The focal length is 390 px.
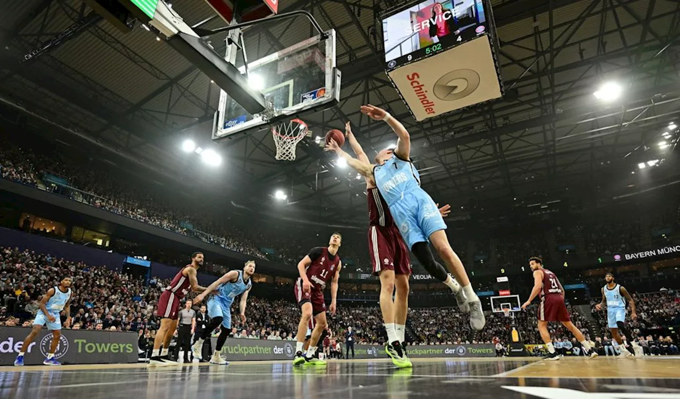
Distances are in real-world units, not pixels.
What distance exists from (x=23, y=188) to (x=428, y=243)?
18.3m

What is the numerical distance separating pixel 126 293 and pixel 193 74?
958 cm

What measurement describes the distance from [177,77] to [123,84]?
91.8 inches

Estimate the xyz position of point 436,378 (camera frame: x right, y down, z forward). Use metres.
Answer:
(0.60, 1.11, 2.40)

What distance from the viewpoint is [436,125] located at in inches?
658

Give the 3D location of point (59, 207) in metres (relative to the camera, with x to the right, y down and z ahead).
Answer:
(-12.47, 0.37, 17.17)

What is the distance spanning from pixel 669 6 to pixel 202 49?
14423 mm

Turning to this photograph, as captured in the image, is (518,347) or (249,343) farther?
(518,347)

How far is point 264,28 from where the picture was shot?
470 inches

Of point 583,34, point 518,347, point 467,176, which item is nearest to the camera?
point 583,34

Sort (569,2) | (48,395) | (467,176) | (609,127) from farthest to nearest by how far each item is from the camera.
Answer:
(467,176)
(609,127)
(569,2)
(48,395)

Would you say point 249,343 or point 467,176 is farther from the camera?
point 467,176

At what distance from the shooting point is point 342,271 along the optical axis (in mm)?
32156

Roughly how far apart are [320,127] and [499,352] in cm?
1533

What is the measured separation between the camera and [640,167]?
24.7m

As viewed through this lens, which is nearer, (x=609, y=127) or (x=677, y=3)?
(x=677, y=3)

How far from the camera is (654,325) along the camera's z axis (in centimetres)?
2094

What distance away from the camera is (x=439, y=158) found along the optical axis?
21250mm

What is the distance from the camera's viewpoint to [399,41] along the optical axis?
6805 millimetres

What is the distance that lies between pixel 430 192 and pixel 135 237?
18.6 m

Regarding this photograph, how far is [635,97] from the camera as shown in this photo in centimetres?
1494

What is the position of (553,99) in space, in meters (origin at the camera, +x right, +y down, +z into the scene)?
(8.36, -3.89, 15.09)

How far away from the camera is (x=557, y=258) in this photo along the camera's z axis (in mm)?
30500
